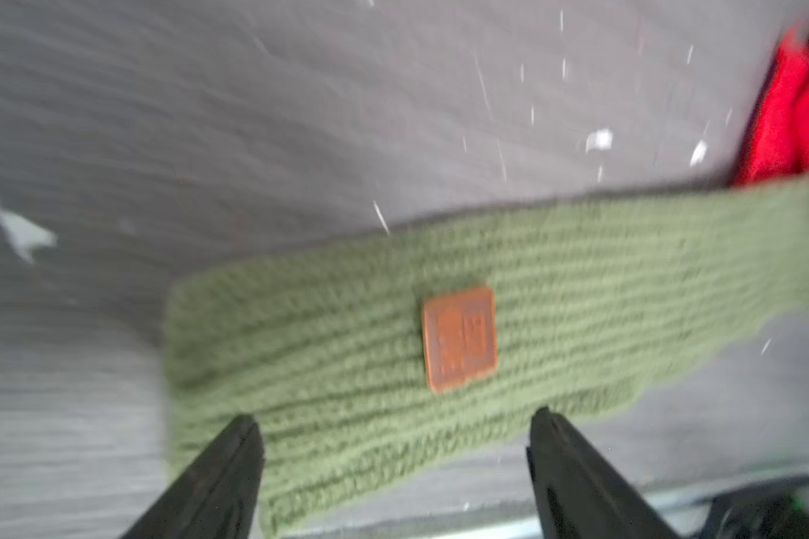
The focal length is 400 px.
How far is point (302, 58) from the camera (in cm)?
11.9
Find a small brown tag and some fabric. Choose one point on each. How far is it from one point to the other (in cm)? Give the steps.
Small brown tag: at (460, 347), depth ≈ 15.8 cm
Fabric: at (625, 283), depth ≈ 20.0 cm
Offset in the image plane ≈ 9.3 cm
Depth offset = 20.0 − 15.8 = 4.2 cm
Distance = √(offset in the image plane² + depth offset²) = √(9.3² + 4.2²) = 10.2 cm
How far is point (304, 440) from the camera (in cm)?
14.2
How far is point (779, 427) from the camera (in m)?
0.324
